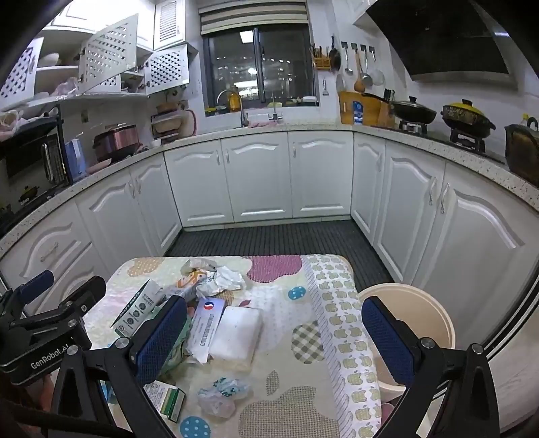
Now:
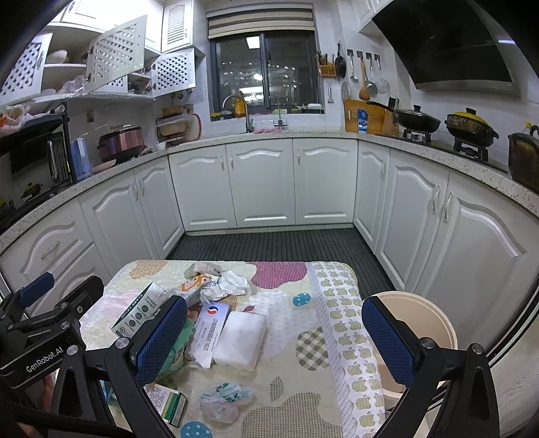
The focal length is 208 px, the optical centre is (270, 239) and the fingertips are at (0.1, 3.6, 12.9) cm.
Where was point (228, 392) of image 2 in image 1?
[225, 387]
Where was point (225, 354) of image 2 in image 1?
[221, 349]
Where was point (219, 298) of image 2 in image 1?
[215, 294]
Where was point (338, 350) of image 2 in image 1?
[334, 344]
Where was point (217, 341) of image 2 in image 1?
[214, 336]
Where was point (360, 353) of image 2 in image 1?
[355, 347]
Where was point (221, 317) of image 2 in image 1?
[217, 312]
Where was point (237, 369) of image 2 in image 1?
[234, 364]
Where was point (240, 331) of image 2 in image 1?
[235, 326]
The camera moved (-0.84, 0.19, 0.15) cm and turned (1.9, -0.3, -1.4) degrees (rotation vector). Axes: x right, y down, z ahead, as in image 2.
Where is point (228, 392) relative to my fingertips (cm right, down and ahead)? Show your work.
Match in image 1: (225, 387)
Lens distortion: too large to triangulate
Depth by eye ~ 19.5 cm
Right of the camera ~ -5.0 cm
Down from the camera ~ 18.3 cm
Offset = (right, down, depth) - fingertips = (-5.0, 18.3, 19.5) - (0.1, 3.6, 12.9) = (-5.1, 14.7, 6.6) cm
Would closing now pinch that exact spot? no
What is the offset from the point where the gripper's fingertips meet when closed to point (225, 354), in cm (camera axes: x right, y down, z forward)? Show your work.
Match in image 1: (221, 349)
Lens distortion: too large to triangulate
Depth by eye ~ 24.0 cm
Right of the camera ~ -6.0 cm
Down from the camera ~ 15.3 cm
Offset = (right, down, depth) - fingertips = (-6.0, 15.3, 24.0) - (0.1, 3.6, 12.9) = (-6.1, 11.7, 11.1) cm
Would closing now pinch that exact spot? no
